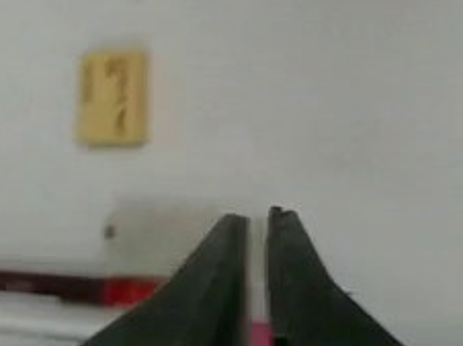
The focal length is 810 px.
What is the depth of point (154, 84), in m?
0.28
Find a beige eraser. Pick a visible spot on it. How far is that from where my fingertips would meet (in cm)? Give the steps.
Where the fingertips would meet: at (260, 229), depth ≈ 14.9 cm
Beige eraser: at (113, 76), depth ≈ 27.8 cm
Forward = object depth - fingertip depth = 27.8 - 14.9 = 12.9 cm
Right of the fingertips ≈ -5.5 cm
Down from the fingertips ≈ -3.6 cm
Straight-line distance = √(forward² + right² + down²) = √(12.9² + (-5.5)² + (-3.6)²) = 14.5 cm
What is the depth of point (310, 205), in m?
0.27
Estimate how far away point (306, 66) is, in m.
0.27
